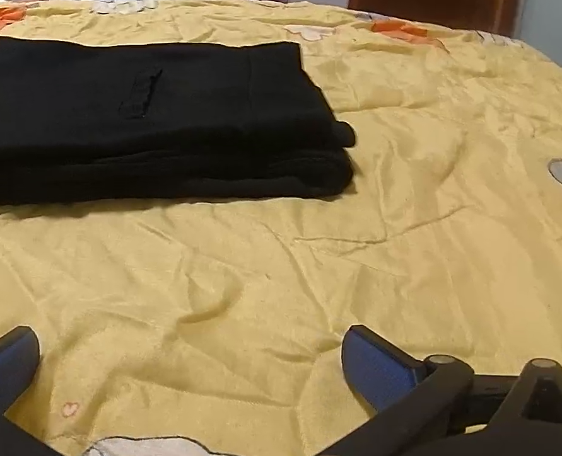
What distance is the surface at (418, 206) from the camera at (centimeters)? 23.9 cm from the camera.
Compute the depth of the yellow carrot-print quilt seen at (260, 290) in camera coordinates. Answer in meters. Estimated at 0.179 m.
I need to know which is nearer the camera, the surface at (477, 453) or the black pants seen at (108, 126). The surface at (477, 453) sits closer.
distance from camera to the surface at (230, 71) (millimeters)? Close to 298 mm.
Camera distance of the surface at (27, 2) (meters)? The surface at (27, 2) sits about 0.653 m away.
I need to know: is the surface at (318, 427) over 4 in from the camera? yep
